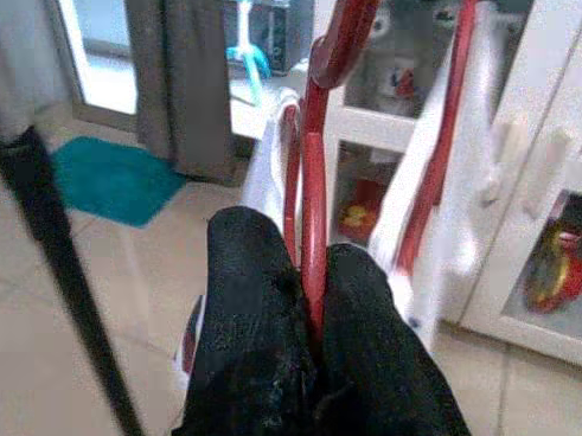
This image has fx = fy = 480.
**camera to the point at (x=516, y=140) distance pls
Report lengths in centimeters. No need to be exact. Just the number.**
70

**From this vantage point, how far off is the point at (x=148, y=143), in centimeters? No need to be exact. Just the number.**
123

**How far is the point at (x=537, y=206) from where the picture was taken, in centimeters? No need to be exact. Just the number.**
74

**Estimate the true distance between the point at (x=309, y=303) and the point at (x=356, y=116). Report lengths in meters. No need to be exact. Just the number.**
0.75

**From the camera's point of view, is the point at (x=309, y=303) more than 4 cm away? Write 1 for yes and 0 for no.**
1

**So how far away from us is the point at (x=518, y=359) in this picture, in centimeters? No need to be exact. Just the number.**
95

